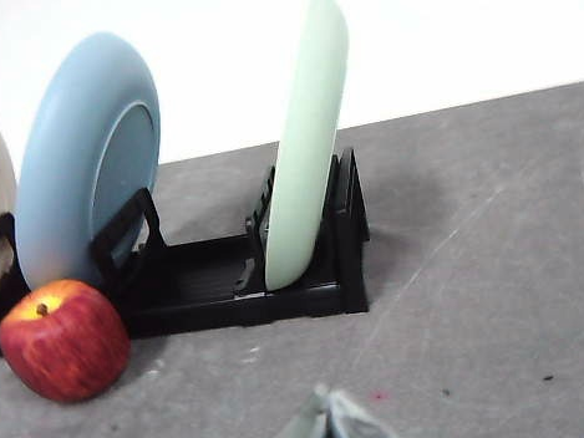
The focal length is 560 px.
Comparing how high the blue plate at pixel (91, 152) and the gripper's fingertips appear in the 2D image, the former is higher.
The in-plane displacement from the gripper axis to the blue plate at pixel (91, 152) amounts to 14 cm to the left and 3 cm up.
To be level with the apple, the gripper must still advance 18 cm.
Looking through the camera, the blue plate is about 34 cm away.
